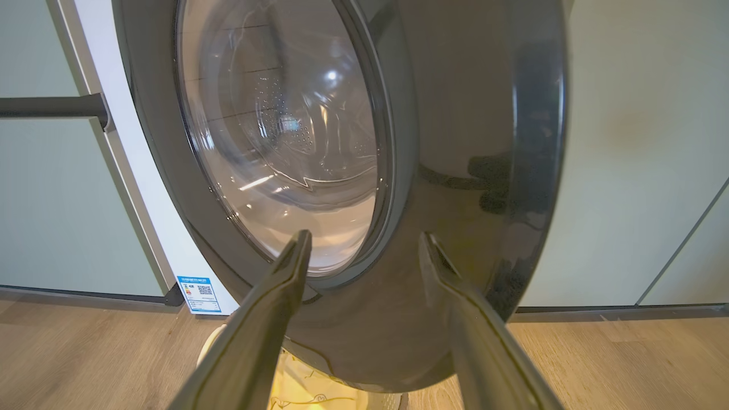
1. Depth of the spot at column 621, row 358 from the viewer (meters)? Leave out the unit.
0.60
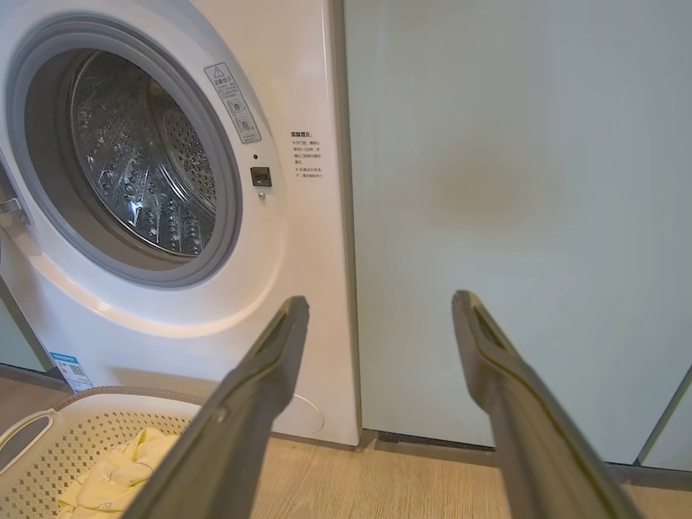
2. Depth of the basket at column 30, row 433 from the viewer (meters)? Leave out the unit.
0.52
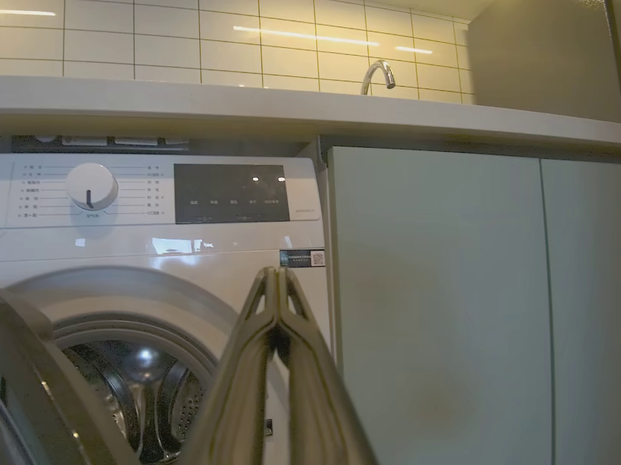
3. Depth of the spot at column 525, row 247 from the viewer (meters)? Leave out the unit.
0.55
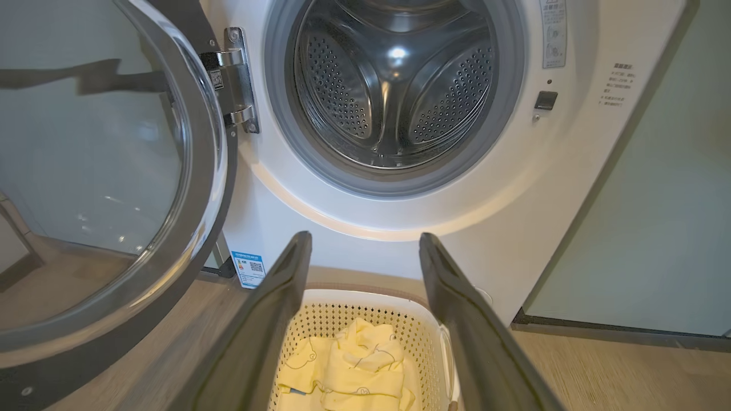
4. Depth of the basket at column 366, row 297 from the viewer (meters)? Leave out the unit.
0.51
